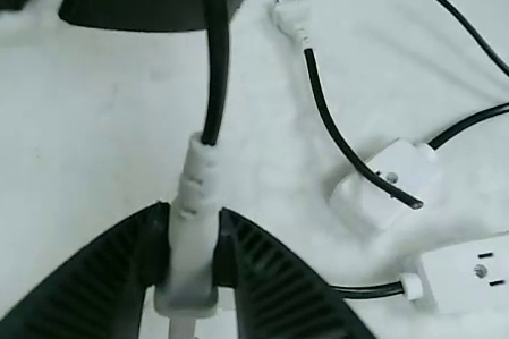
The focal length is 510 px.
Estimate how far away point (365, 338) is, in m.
0.088
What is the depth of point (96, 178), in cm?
28.1
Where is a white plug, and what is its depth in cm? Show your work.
Position in the image: (505, 269)
Opposite edges: (477, 241), (486, 307)
Size in the image = √((486 − 477)² + (307 − 241)²) = 67 px
Real size ≈ 3.0 cm
Distance = focal length × real size ÷ size in the image = 510 × 3.0 ÷ 67 = 22.8 cm
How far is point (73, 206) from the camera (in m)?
0.272
